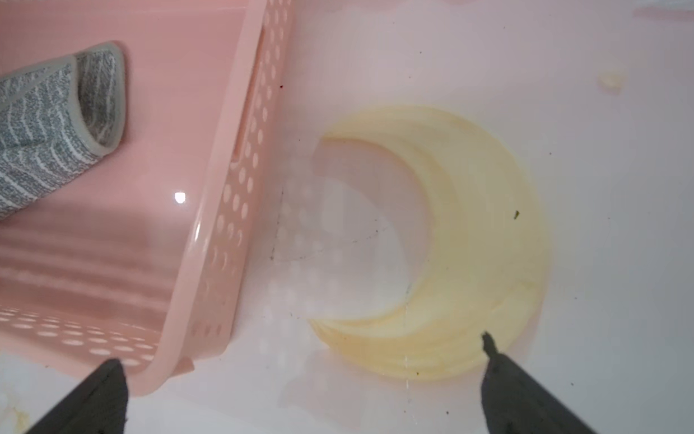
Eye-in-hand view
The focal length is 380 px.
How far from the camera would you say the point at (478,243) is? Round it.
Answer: 23 cm
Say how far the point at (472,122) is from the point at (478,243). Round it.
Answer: 7 cm
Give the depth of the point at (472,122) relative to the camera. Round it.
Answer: 25 cm
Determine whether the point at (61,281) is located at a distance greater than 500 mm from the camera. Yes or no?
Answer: No
